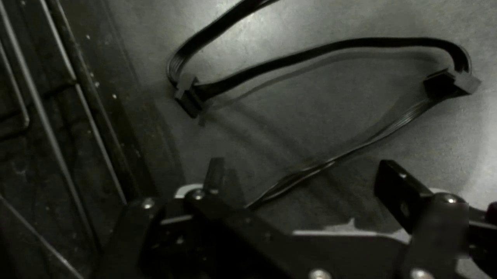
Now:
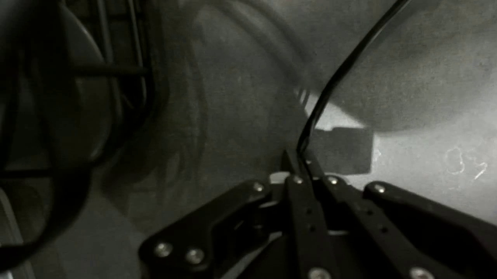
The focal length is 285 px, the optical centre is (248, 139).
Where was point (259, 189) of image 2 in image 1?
on the gripper
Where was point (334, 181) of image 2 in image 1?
on the gripper
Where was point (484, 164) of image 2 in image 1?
out of view
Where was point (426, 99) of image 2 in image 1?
hidden
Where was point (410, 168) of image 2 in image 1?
out of view
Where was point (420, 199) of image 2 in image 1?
on the gripper
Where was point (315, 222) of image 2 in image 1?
on the gripper
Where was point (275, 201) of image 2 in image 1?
on the gripper
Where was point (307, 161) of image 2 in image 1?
on the gripper
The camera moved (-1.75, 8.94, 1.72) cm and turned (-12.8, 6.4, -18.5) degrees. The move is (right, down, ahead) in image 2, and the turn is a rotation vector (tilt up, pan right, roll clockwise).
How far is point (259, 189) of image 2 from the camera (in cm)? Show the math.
Match in image 1: it moves with the camera, so can't triangulate
Estimated depth ≈ 11.8 cm
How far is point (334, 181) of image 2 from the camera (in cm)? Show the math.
Match in image 1: it moves with the camera, so can't triangulate
Estimated depth ≈ 12.7 cm
